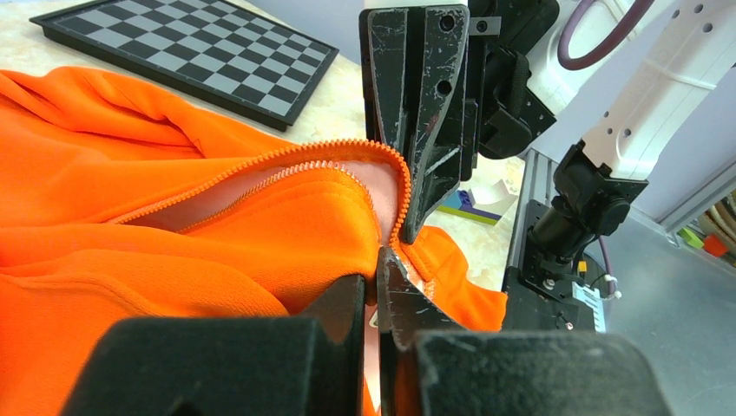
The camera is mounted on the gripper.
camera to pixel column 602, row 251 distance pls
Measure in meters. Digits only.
0.547

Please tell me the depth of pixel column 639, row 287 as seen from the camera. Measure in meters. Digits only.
0.535

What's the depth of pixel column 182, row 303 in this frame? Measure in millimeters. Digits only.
106

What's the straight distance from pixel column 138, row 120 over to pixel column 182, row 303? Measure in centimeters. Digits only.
31.6

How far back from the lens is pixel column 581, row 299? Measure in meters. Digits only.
0.462

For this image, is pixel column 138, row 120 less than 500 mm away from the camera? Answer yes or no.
Yes

